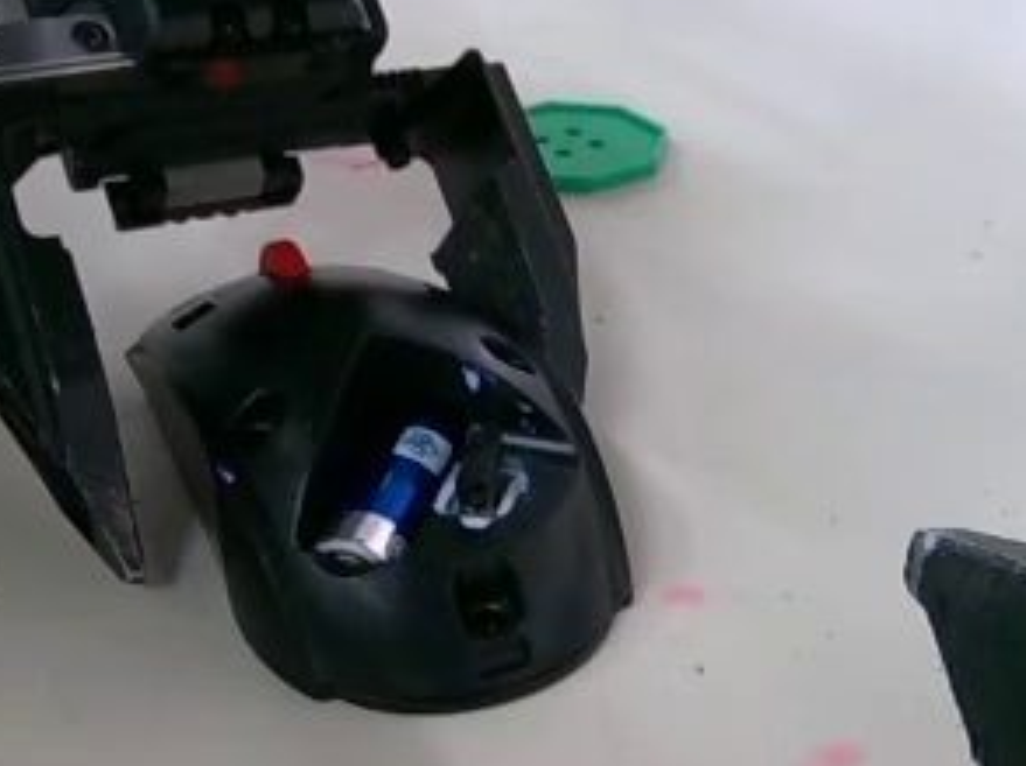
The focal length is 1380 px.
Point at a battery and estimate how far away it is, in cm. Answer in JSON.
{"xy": [369, 536], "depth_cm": 18.9}
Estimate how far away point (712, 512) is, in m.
0.211
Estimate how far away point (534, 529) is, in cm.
18.9
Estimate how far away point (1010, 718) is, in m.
0.088
